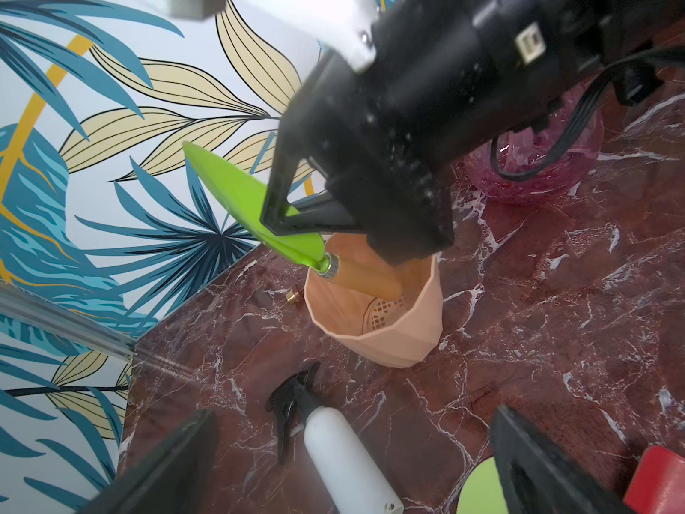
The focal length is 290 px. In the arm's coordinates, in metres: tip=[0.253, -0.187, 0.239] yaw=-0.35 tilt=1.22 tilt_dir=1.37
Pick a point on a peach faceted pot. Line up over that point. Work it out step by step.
Peach faceted pot: at (386, 337)
Spot straight below the gripper: (452, 487)
Offset right in the picture: about -0.019 m
Offset up in the picture: about 0.087 m
Picture right, in the arm's axes = (cos(yaw), sin(yaw)) = (cos(-0.35), sin(-0.35)) = (0.939, -0.343)
Picture up, in the arm's axes = (-sin(yaw), cos(yaw)) = (0.343, 0.939)
Move = offset right * picture right + offset up * picture up = -0.019 * (0.939, -0.343) + 0.087 * (0.343, 0.939) = (0.012, 0.088) m
Goal = tip + move = (0.253, -0.187) + (0.012, 0.088) = (0.265, -0.099) m
Length of the move = sqrt(0.012^2 + 0.088^2) = 0.089 m
Lined up to begin with (within 0.02 m)? 0.089 >= 0.02, so no
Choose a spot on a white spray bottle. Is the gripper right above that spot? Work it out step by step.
White spray bottle: at (341, 450)
Spot straight below the gripper: (452, 487)
Offset right in the picture: about -0.093 m
Offset up in the picture: about 0.027 m
Picture right, in the arm's axes = (cos(yaw), sin(yaw)) = (cos(-0.35), sin(-0.35)) = (0.939, -0.343)
Picture up, in the arm's axes = (-sin(yaw), cos(yaw)) = (0.343, 0.939)
Move = offset right * picture right + offset up * picture up = -0.093 * (0.939, -0.343) + 0.027 * (0.343, 0.939) = (-0.078, 0.057) m
Goal = tip + move = (0.253, -0.187) + (-0.078, 0.057) = (0.175, -0.130) m
Length of the move = sqrt((-0.078)^2 + 0.057^2) = 0.097 m
Lined up (within 0.02 m)? 0.097 >= 0.02, so no
